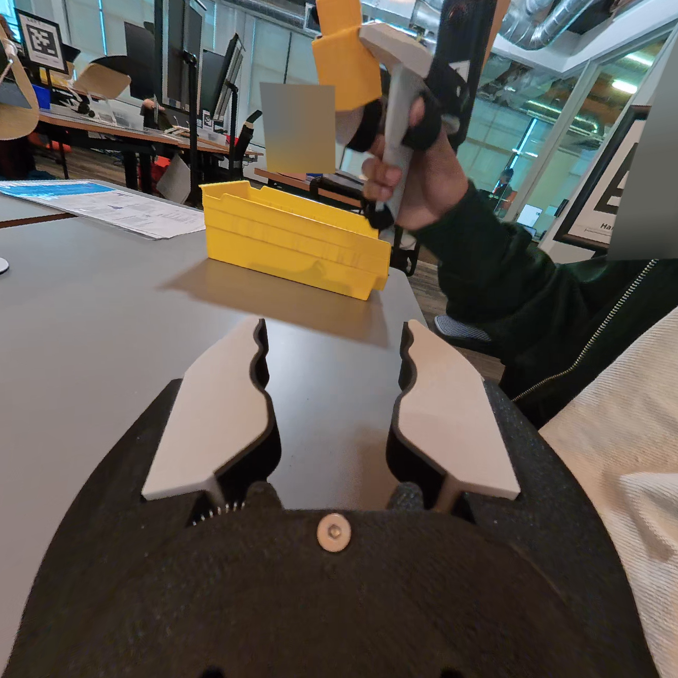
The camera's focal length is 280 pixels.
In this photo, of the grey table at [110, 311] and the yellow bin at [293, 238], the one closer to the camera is the grey table.
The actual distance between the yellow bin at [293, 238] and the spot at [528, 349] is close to 350 mm.
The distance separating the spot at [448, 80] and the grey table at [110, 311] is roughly 351 mm.
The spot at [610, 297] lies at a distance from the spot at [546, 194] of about 4784 mm.
